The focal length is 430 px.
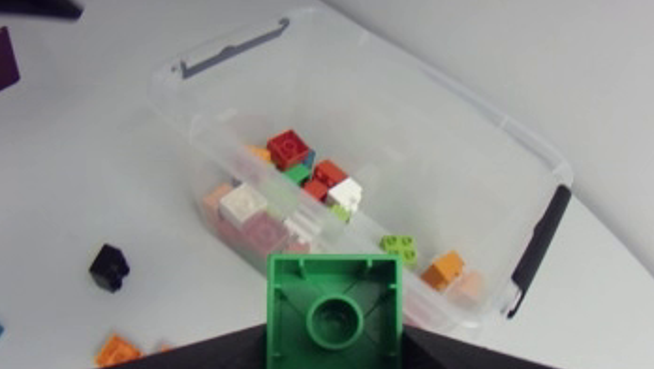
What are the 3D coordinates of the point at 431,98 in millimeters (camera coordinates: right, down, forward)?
(86, -72, 346)

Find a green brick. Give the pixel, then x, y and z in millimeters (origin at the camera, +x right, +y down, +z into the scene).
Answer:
[335, 319], at (2, 32, 99)

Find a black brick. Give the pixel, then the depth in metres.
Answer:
(108, 264), 0.337 metres

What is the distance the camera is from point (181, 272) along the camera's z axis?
1.237ft

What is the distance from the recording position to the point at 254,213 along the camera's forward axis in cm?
30.0

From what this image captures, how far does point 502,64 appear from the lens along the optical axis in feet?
1.882

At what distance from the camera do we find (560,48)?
0.487 m

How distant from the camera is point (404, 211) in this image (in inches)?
16.52

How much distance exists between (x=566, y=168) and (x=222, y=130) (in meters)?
0.247

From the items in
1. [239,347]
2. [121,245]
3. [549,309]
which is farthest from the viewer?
[549,309]

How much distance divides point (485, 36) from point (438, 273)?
380mm

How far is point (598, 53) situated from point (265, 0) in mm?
580

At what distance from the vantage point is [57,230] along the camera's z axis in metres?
0.380

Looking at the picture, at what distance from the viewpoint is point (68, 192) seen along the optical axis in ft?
1.355

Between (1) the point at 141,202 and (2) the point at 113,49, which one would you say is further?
(2) the point at 113,49

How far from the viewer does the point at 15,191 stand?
0.401 m

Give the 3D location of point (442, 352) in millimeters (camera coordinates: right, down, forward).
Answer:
(22, 32, 75)

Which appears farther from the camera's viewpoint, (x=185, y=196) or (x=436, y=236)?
(x=185, y=196)

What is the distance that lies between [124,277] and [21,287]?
4.53 inches

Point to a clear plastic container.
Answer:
(517,262)
